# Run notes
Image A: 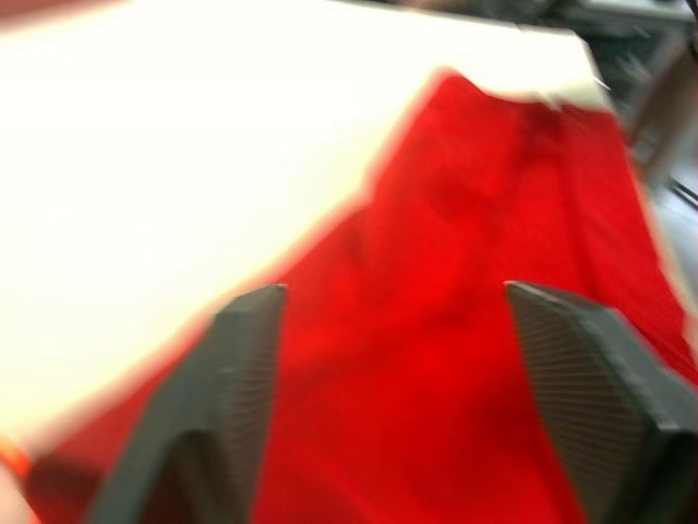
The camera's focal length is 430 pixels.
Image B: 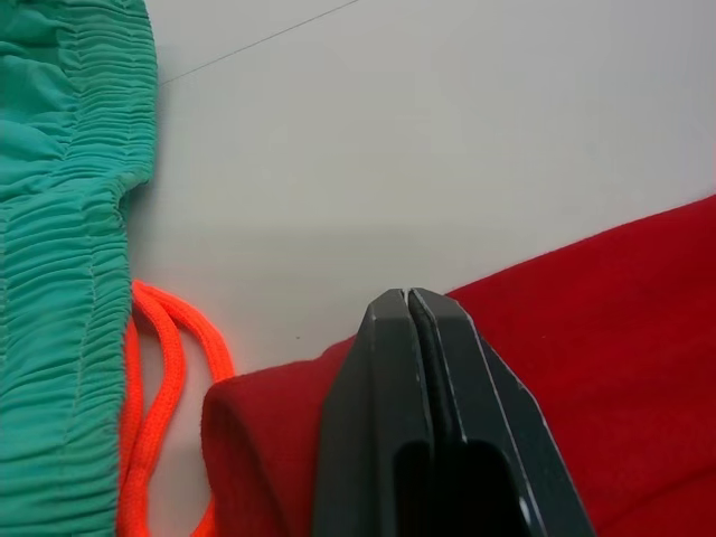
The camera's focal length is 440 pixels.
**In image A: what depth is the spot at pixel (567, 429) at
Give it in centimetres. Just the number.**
7.5

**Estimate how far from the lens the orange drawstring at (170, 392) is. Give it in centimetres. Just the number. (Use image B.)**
9.9

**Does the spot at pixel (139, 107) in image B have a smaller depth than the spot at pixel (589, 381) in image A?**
No

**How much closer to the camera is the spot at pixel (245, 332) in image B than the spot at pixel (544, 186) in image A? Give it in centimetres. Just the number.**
19.4

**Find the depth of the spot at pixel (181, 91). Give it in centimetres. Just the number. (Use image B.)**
17.4

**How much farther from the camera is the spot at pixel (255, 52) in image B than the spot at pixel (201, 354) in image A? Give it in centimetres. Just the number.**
11.2

